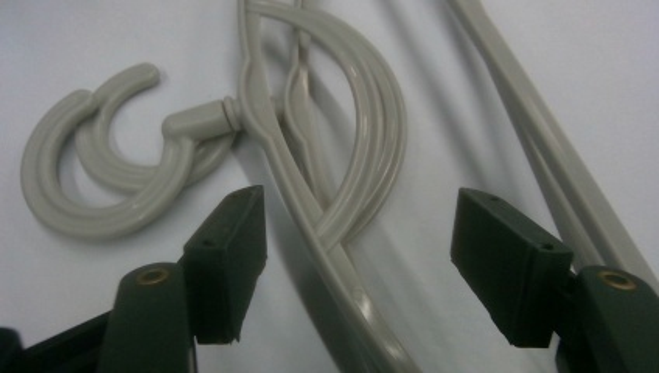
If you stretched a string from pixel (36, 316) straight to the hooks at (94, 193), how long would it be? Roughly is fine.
2 inches.
